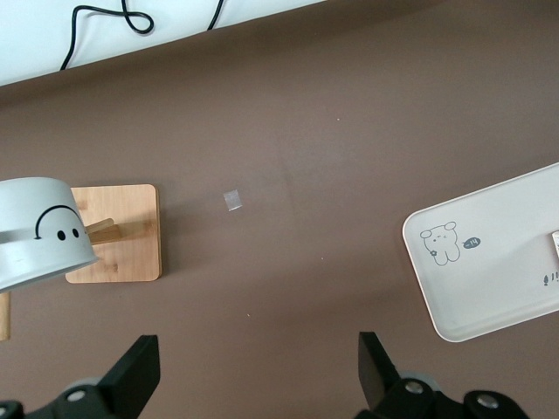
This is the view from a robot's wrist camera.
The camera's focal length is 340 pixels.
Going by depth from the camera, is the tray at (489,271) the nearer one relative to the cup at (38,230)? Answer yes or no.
No.
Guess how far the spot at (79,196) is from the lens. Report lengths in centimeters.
Roughly 56.2 centimeters.
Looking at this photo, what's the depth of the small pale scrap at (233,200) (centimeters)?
Roughly 56.1 centimeters from the viewpoint.
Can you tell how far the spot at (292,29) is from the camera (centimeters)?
55.9 centimeters or so.
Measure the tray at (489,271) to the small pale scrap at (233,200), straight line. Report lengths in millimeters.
Estimated: 429 millimeters.
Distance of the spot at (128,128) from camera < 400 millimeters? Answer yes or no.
No.
